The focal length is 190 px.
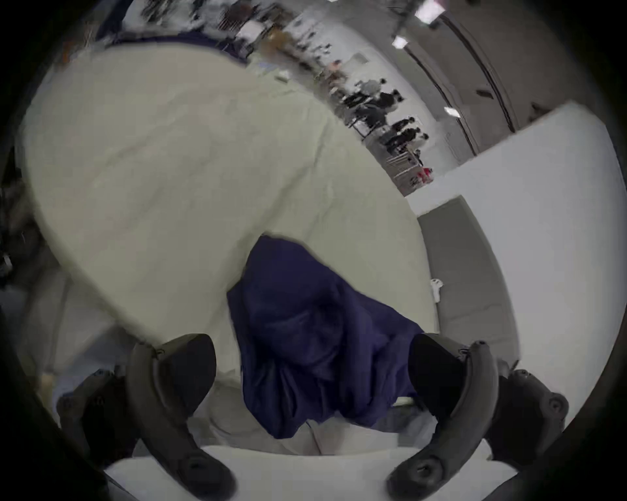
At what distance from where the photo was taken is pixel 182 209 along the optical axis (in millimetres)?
168

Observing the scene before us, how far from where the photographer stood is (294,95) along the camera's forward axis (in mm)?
573

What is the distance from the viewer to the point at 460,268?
2.514ft

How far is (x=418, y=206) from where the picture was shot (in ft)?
4.548

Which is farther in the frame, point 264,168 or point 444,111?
point 444,111

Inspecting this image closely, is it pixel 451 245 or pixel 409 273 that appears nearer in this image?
pixel 409 273

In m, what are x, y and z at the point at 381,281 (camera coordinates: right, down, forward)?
(0.153, 0.069, 0.401)

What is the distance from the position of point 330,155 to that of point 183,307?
1.672 feet

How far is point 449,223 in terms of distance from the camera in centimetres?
96.3

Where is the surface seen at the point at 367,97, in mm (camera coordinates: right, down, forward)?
(1665, -4781, 4291)

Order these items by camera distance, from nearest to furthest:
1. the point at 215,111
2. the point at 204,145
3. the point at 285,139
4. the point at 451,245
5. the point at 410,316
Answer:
the point at 204,145, the point at 215,111, the point at 285,139, the point at 410,316, the point at 451,245

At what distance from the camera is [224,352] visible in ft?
0.483

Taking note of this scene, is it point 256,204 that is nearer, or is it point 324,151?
point 256,204

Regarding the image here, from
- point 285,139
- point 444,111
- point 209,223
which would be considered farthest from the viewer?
point 444,111

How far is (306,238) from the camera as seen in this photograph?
0.286m

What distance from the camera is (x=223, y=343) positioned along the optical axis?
0.495 feet

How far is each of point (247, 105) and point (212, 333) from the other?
0.458 meters

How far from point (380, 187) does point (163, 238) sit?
77.2 cm

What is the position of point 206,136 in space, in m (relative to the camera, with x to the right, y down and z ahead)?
(-0.168, -0.179, 0.222)

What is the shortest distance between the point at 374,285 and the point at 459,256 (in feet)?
2.571

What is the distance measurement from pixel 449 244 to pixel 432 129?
708.7 cm

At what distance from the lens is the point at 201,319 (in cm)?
14.6

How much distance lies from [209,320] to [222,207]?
13.3cm
